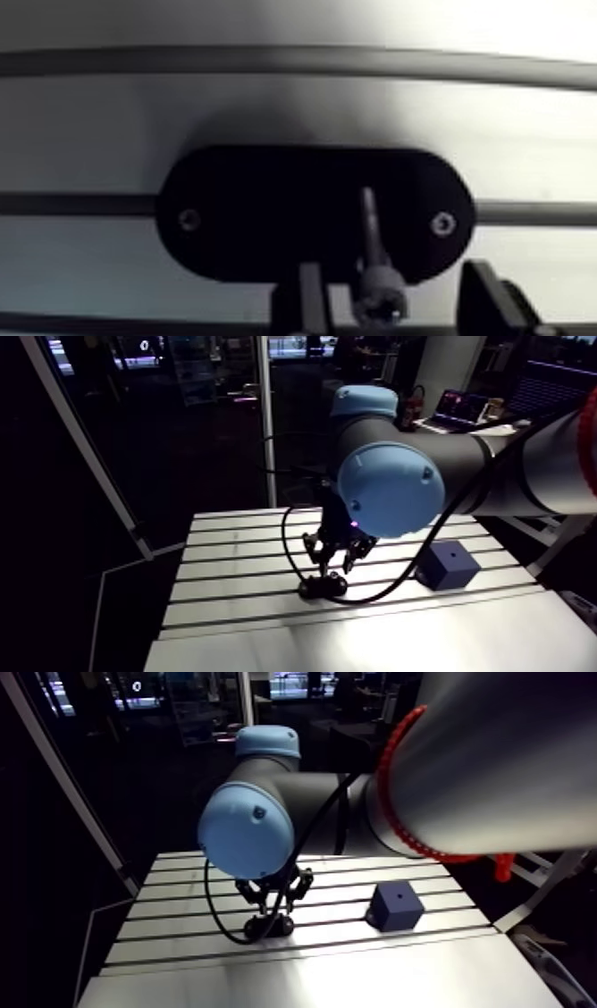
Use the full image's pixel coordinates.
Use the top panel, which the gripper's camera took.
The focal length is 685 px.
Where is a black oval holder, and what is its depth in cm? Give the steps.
Position in the image: (253, 212)
Edges: (155, 212), (476, 216)
Apparent span = sqrt((476 - 155)^2 + (216 - 212)^2) = 321 px
Real span ≈ 10.5 cm
Depth = focal length * real span / apparent span = 685 * 10.5 / 321 = 22.4 cm
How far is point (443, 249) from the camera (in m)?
0.220
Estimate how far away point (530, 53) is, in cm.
20.3
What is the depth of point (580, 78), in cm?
21.1
